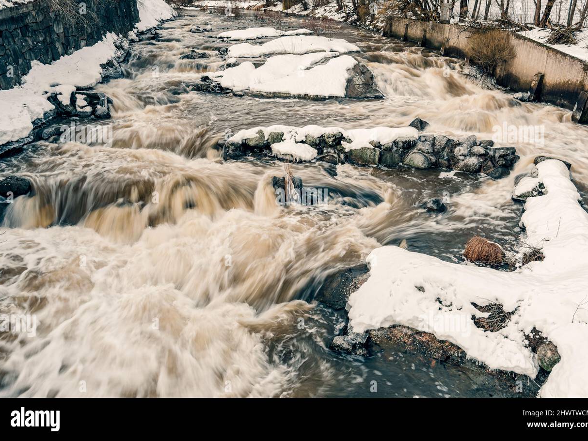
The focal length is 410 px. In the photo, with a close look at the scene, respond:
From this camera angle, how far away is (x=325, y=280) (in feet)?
23.4

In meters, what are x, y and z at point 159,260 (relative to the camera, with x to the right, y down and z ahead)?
(-2.56, 0.77, 7.88)

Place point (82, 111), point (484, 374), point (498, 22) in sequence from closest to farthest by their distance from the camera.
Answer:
1. point (484, 374)
2. point (82, 111)
3. point (498, 22)

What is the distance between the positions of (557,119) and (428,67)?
6.50 m

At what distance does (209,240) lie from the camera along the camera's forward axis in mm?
8409

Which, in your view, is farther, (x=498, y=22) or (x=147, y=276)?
(x=498, y=22)

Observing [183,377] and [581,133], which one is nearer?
[183,377]

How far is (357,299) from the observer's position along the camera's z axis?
20.9 ft

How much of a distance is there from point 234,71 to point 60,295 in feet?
43.3

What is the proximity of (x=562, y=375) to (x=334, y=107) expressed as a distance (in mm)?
12310

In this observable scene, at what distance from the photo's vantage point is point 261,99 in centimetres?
1626

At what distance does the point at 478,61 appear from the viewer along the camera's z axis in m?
17.2

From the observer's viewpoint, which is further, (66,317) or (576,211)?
(576,211)

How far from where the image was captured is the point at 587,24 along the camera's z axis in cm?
1570

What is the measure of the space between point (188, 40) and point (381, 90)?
509 inches

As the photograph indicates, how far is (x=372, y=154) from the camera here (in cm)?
1118

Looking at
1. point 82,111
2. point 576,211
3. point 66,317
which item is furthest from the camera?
point 82,111

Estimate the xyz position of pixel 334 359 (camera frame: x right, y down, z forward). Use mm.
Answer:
(565, 1921, 5662)

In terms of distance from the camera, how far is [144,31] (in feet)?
85.6

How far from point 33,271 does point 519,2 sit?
2926 centimetres

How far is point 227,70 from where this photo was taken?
17.9 meters

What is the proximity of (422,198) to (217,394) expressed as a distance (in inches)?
256

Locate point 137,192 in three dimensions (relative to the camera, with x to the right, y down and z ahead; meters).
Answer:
(-3.66, -0.65, 9.67)
